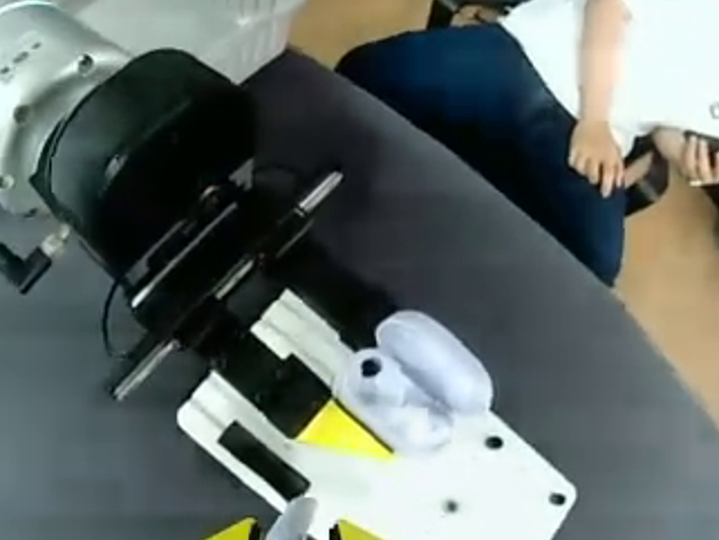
Depth estimate for pixel (514,265), please. Use inches. Digits only.
16.4
I need to know which of pixel (552,182) and pixel (585,534) is farther from the camera.
pixel (552,182)
Is pixel (1,321) or is pixel (361,166) the farther one from the camera?
pixel (361,166)
Please report the distance between the lens and pixel (307,447). Use inches. Digits only.
12.5
Tell me the distance between the camera and pixel (48,529). Use inches. Digits only.
10.2
